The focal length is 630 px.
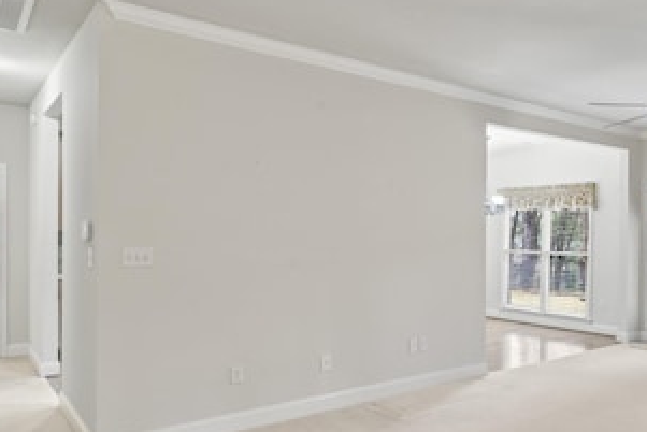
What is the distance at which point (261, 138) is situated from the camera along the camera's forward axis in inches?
177

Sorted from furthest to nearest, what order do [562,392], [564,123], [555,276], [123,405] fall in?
[555,276] > [564,123] > [562,392] > [123,405]

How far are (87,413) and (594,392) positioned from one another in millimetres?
3665

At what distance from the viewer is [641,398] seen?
4.58 m

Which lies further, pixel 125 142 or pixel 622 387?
pixel 622 387

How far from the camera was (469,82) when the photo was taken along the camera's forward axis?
5.30 metres

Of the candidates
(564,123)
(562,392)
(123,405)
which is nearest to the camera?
(123,405)

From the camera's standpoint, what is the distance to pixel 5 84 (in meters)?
6.38

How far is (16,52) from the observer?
17.2 feet

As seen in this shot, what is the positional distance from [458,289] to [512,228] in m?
4.12

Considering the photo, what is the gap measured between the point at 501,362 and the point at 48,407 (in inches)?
153

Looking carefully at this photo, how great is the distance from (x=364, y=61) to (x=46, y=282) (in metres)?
3.66

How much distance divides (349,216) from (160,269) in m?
1.40

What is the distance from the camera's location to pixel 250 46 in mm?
4467

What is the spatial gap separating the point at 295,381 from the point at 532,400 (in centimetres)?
182

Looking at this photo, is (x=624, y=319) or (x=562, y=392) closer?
(x=562, y=392)

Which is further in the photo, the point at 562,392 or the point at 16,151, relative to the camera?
the point at 16,151

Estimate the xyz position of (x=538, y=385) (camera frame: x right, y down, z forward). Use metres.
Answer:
(1.85, 1.46, 5.16)

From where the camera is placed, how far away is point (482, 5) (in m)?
3.56

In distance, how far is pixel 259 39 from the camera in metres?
4.47

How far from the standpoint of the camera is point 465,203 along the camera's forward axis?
18.1 ft

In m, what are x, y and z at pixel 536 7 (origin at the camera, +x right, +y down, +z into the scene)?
(1.24, -1.21, 3.51)

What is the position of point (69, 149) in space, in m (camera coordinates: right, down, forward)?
(-1.66, -0.45, 4.82)
